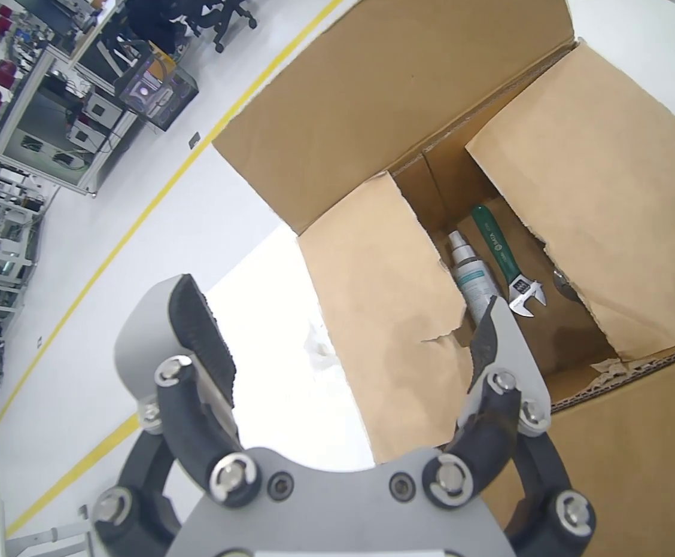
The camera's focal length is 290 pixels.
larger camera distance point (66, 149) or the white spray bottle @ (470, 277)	Point (66, 149)
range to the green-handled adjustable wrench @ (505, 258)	0.32 metres
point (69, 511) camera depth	1.88 metres
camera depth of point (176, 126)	2.31 metres
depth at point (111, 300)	2.20 metres
